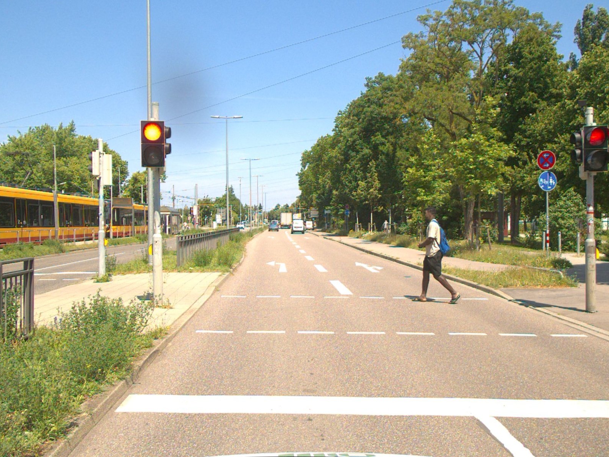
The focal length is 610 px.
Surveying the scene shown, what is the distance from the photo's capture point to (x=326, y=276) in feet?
57.1

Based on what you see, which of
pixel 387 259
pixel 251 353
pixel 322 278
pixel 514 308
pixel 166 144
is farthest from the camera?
pixel 387 259

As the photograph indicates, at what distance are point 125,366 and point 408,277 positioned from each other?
12.5 meters

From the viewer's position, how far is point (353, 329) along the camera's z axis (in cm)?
876

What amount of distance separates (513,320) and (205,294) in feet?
19.4

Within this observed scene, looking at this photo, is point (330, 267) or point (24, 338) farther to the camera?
point (330, 267)

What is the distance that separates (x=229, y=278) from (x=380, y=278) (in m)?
4.06

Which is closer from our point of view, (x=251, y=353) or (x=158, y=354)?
(x=158, y=354)

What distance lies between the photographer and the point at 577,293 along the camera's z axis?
1274 centimetres

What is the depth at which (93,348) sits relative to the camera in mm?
5295

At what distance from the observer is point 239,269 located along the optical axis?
1991 centimetres

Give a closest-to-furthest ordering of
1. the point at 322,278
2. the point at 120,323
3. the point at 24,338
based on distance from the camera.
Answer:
the point at 24,338
the point at 120,323
the point at 322,278

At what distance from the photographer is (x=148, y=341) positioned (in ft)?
22.8

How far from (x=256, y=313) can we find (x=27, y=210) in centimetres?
2916

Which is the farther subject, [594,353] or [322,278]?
[322,278]

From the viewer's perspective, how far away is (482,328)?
29.9 ft

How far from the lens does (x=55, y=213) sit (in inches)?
1563

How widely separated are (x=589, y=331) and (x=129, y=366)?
22.0 feet

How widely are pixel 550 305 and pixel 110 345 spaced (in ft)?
28.5

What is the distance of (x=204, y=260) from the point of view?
1814cm

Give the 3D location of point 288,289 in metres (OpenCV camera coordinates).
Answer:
(-0.36, 1.31, 13.93)

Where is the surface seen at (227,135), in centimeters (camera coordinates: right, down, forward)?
(-559, -643, 4427)

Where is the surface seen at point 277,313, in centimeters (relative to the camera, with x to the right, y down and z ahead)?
(-45, 135, 1024)
